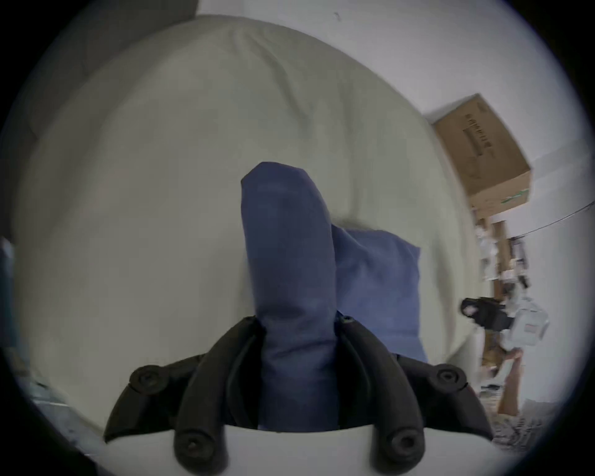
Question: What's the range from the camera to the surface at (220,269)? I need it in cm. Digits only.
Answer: 12.4

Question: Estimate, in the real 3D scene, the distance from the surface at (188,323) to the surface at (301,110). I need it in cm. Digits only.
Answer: 27.1

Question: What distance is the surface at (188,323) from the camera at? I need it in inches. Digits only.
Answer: 4.1

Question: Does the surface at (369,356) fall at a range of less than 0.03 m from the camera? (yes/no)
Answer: no

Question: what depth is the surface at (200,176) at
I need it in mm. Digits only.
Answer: 127

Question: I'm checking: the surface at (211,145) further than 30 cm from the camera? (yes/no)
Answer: no

